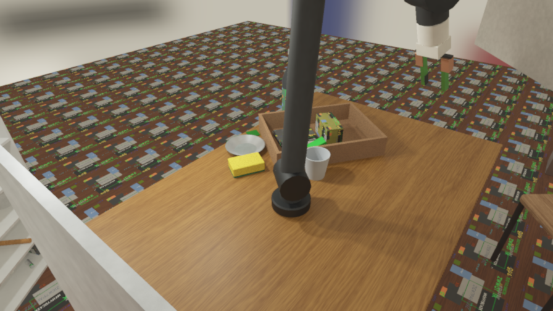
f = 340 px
deeper of the box near (329,128) and the cup near (316,167)	The box.
distance from the cup near (316,167) to the plate near (245,144)	341 mm.
which farther the plate near (245,144) vs the sponge near (246,165)	The plate.
the point at (108,248) range from camera	409 mm.
